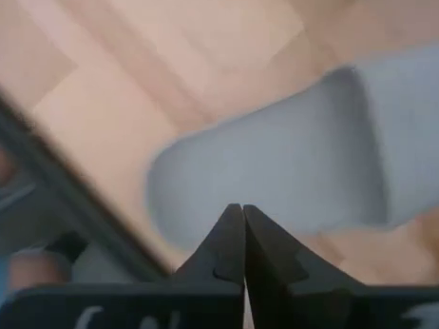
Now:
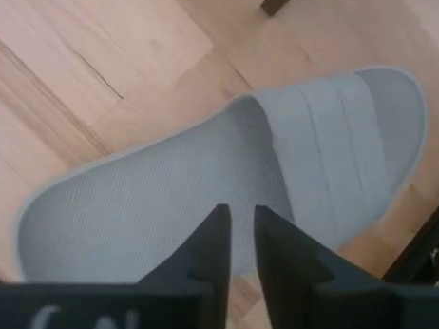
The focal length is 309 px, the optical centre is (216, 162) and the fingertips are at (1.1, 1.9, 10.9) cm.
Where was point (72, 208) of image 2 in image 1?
[188, 166]
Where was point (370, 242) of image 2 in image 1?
out of view
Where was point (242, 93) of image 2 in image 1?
[332, 68]
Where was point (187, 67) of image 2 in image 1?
[281, 45]
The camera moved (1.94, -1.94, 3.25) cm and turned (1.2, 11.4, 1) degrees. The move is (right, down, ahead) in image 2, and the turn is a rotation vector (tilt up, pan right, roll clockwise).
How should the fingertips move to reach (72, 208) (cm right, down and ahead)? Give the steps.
Match in image 1: (188, 166)
Lens distortion: small
Corrected for the turn = (188, 166) rotated by (-1.2, -11.4, -1) degrees = (124, 174)
Parallax in x = 124 - 72 = 52 px
Pixels from centre = 124 - 216 = -92 px
Depth = (focal length * move right - pixels from centre * move ahead) / parallax = (309 * 1.94 - (-92) * 3.25) / 52 = (599.46 - (-299)) / 52 = 898.46 / 52 = 17.3 cm
Right of the camera = (x - centre x) * depth / focal length = (72 - 216) * 17.3 / 309 = -8.1 cm
Down from the camera = (y - centre y) * depth / focal length = (208 - 162) * 17.3 / 309 = 2.6 cm
Offset = (right, down, depth) - fingertips = (-8.1, 2.6, 17.3) - (1.1, 1.9, 10.9) = (-9.2, 0.7, 6.4) cm
Between the fingers? no
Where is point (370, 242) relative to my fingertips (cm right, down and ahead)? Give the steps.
Match in image 1: out of view, so can't triangulate
Estimated depth ≈ 22.7 cm
Right of the camera ≈ 11.4 cm
Down from the camera ≈ 6.0 cm
Offset = (right, down, depth) - fingertips = (11.4, 6.0, 22.7) - (1.1, 1.9, 10.9) = (10.3, 4.1, 11.8) cm
Between the fingers? no
